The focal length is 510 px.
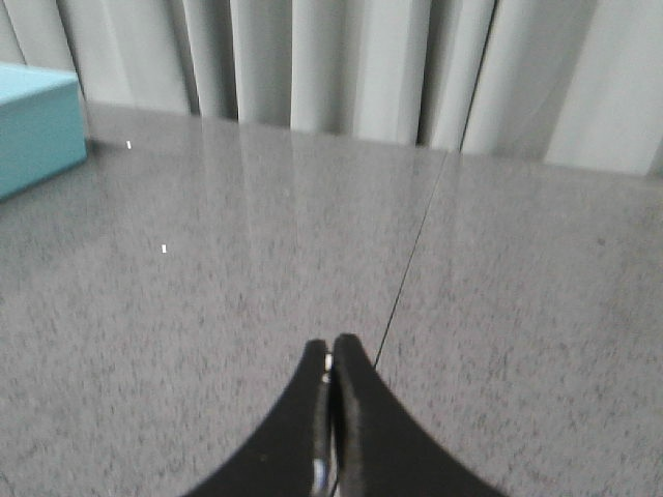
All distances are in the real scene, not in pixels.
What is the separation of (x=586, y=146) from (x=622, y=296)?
0.304 m

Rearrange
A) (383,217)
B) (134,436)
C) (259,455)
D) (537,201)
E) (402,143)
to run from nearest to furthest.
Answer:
1. (259,455)
2. (134,436)
3. (383,217)
4. (537,201)
5. (402,143)

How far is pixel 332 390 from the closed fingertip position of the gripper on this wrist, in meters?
0.027

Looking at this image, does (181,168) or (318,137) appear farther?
(318,137)

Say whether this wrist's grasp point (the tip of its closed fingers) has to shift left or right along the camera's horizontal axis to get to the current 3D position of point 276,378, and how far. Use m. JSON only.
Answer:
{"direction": "left", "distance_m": 0.038}

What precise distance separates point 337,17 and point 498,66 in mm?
218

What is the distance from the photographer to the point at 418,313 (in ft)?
1.304

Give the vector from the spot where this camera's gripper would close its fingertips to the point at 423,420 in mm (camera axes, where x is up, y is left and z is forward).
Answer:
(-80, -55, 196)

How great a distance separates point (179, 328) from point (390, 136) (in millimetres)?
433

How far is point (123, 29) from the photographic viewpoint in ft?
2.495

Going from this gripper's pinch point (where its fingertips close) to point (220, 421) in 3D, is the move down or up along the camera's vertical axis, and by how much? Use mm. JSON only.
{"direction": "down", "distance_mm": 79}

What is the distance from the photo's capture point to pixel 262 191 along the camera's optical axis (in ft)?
1.860

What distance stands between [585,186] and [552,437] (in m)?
0.376

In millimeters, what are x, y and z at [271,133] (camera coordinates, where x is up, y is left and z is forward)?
(146, 80, 718)

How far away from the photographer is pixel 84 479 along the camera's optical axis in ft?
0.902

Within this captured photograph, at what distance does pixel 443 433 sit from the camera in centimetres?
30.5

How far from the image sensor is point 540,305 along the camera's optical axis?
40.8cm

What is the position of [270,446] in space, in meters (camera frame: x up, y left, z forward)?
(-0.030, 0.008, 0.072)

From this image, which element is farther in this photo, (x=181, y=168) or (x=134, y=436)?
(x=181, y=168)

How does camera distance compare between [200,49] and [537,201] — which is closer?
[537,201]

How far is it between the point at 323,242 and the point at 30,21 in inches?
25.05

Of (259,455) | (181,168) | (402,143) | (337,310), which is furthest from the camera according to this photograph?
(402,143)

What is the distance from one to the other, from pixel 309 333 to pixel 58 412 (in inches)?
6.51

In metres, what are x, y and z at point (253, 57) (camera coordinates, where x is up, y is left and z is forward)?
(0.257, 0.108, 0.734)

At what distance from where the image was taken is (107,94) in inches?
32.64

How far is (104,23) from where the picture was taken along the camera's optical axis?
0.769m

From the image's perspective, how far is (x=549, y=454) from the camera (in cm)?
29.5
